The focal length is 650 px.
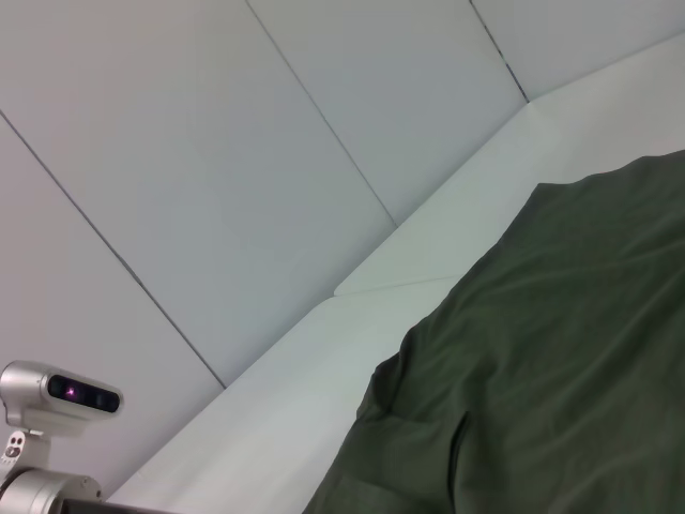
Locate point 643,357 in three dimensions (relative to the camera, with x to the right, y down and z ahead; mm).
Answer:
(178, 58, 395)

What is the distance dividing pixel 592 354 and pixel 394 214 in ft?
2.217

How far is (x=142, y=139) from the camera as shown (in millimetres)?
889

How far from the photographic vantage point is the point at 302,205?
3.282ft

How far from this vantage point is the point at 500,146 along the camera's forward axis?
1.095 meters

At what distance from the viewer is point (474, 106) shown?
46.45 inches

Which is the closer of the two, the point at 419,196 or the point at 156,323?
the point at 156,323

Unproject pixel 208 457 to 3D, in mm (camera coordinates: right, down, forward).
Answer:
(-152, 214, 706)

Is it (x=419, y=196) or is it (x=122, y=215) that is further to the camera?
(x=419, y=196)

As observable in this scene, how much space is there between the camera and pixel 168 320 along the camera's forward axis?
0.880 m

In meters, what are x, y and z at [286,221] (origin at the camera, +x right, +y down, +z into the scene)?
(-0.095, -0.060, 0.984)

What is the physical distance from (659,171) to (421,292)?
0.269 meters

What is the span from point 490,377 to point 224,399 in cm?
46.8

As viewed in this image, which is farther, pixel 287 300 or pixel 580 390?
pixel 287 300

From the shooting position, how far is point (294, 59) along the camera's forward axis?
101.5 cm

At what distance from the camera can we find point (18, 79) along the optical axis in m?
0.819

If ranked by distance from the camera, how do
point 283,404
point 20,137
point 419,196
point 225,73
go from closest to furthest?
point 283,404, point 20,137, point 225,73, point 419,196

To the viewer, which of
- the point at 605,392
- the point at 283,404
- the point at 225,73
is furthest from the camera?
the point at 225,73

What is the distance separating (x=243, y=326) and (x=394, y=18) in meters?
0.583

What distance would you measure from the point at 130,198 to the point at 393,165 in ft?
1.427

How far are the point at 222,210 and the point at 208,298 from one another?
0.421 ft

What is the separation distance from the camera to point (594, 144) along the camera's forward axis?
0.807 m

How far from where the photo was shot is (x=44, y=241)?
0.815 m
